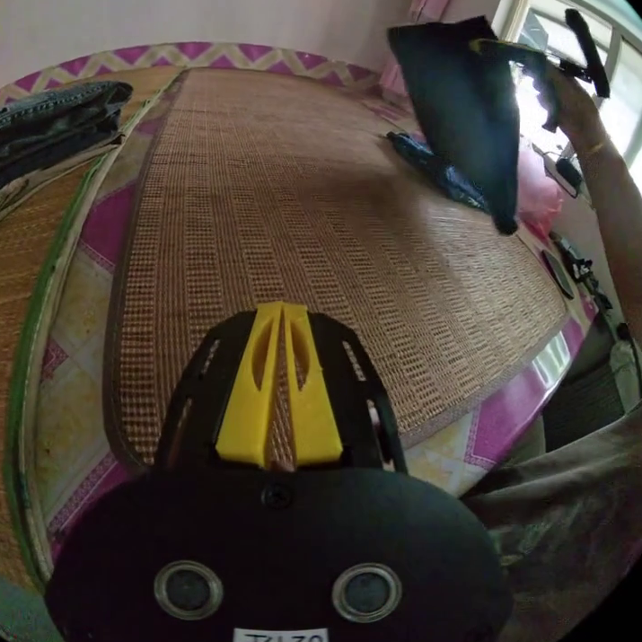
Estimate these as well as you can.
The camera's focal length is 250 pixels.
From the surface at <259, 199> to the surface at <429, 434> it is 36.1 cm.
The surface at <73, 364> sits 15.9 cm from the camera.
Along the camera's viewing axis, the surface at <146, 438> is 15.1 cm out.
